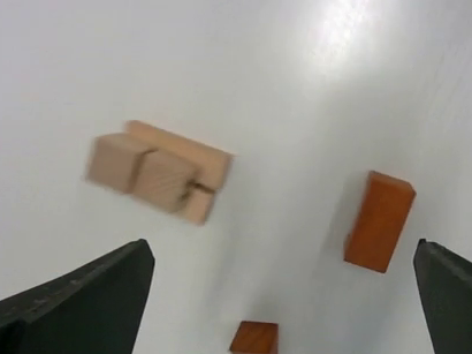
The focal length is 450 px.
Would cropping away the right half of this picture keep the reddish-brown wooden bar in view?
no
If the gripper pulled the reddish-brown wooden bar sideways toward itself, which way would the reddish-brown wooden bar slide, left or right, from the camera's view?
left
